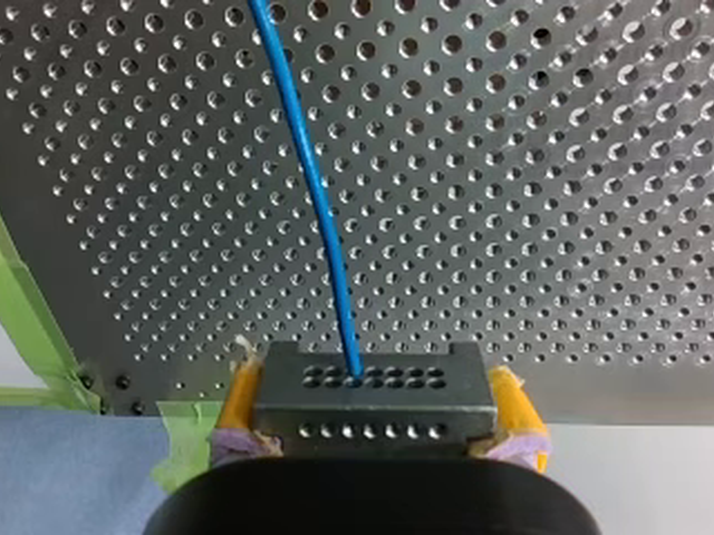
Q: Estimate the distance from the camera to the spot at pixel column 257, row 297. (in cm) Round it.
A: 43
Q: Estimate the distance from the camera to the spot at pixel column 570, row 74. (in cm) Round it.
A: 32
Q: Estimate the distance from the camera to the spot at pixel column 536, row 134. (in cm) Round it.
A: 34
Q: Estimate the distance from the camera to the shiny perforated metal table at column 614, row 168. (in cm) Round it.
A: 34
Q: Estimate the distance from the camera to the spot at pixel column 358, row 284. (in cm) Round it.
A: 41
